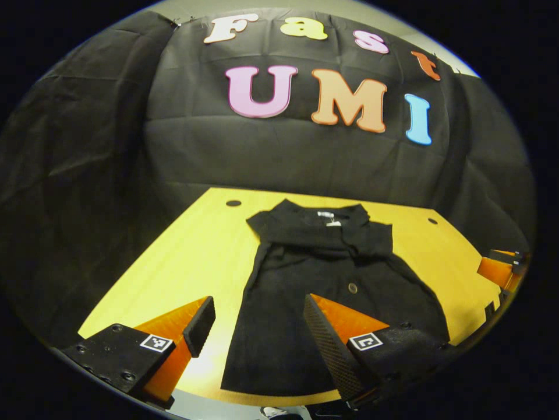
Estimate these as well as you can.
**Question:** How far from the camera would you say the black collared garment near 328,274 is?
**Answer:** The black collared garment near 328,274 lies at roughly 31.0 cm from the camera.

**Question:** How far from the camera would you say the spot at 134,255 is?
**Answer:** The spot at 134,255 lies at roughly 64.0 cm from the camera.

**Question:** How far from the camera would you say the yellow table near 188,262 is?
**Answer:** The yellow table near 188,262 lies at roughly 30.8 cm from the camera.

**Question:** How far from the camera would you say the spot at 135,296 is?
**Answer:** The spot at 135,296 lies at roughly 20.3 cm from the camera.

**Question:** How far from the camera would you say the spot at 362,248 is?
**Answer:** The spot at 362,248 lies at roughly 32.8 cm from the camera.

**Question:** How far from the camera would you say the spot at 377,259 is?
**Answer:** The spot at 377,259 lies at roughly 33.7 cm from the camera.

